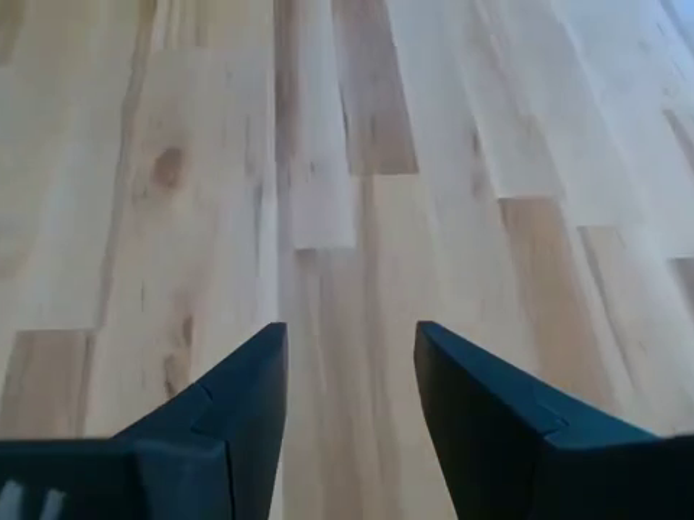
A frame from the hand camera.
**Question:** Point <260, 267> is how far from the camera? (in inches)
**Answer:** About 9.9 inches.

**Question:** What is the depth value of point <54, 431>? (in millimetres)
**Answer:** About 201 millimetres.

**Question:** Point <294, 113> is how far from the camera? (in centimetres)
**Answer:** About 30.5 centimetres.

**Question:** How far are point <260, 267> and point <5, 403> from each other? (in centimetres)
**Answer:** About 13.7 centimetres.

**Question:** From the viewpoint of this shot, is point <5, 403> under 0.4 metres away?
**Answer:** Yep.

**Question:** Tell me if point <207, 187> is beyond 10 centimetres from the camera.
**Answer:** Yep.

